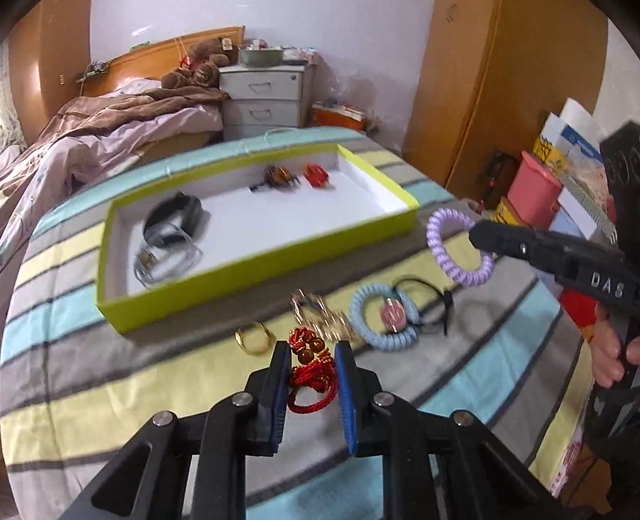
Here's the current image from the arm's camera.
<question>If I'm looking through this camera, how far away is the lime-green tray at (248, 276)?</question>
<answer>18.1 centimetres</answer>
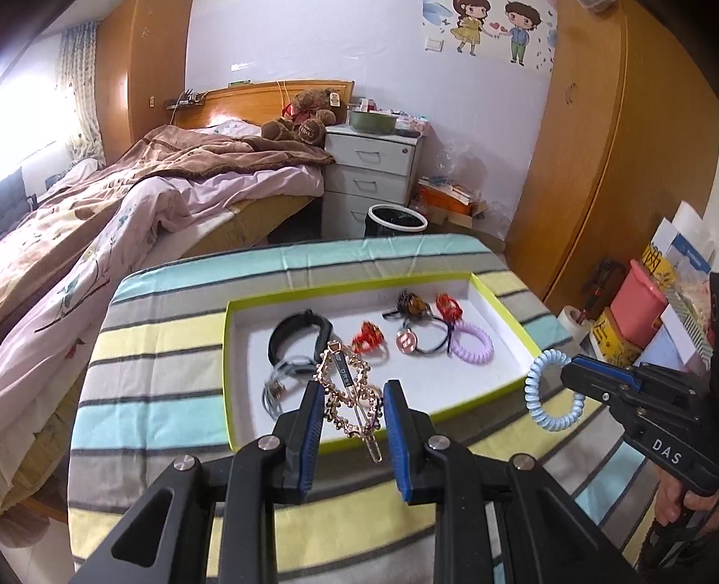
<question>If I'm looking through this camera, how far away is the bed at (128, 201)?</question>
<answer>46.2 centimetres</answer>
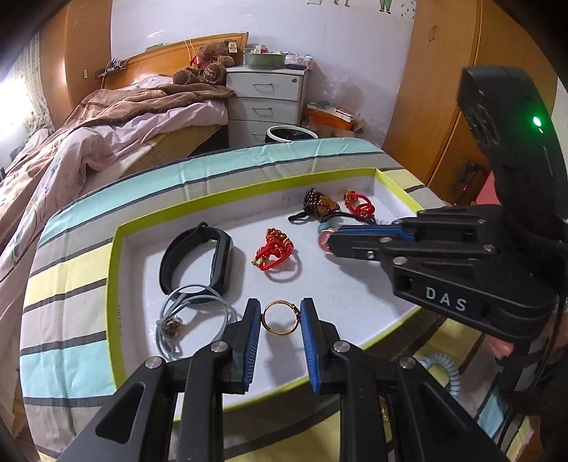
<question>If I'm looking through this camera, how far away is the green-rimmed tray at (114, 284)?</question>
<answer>11.9 centimetres</answer>
